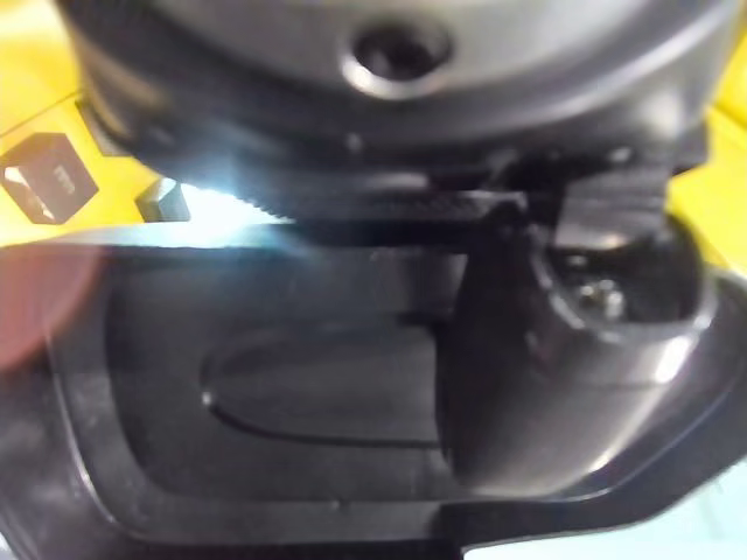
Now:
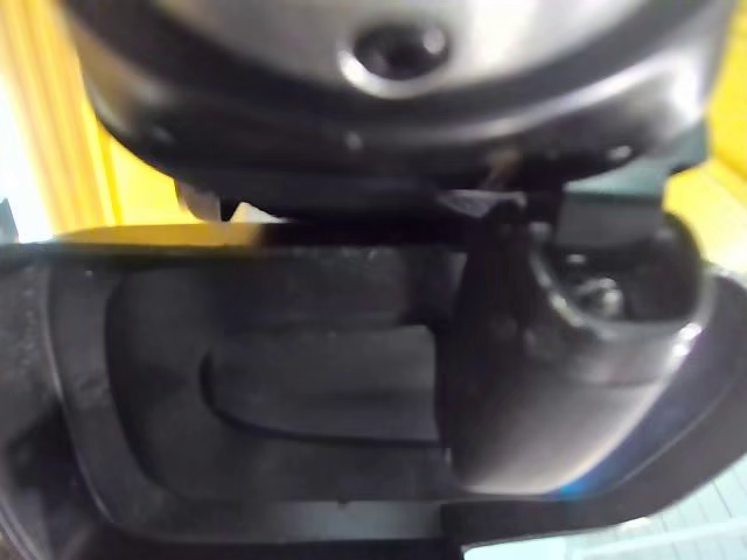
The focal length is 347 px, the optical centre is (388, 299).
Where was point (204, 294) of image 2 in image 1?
moved
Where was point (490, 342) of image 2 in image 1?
on the gripper
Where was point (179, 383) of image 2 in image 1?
moved
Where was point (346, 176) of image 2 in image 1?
on the gripper
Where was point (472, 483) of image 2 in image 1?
on the gripper
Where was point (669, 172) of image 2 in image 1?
on the gripper
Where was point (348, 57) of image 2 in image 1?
moved
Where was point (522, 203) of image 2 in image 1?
on the gripper
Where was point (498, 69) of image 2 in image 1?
moved
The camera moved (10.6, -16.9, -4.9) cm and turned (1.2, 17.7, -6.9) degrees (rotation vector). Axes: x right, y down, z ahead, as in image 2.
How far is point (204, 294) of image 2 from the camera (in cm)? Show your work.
Same point in image 1: it moved, so can't triangulate
Depth ≈ 10.2 cm
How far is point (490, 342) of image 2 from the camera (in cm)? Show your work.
Same point in image 1: it moves with the camera, so can't triangulate
Depth ≈ 6.1 cm
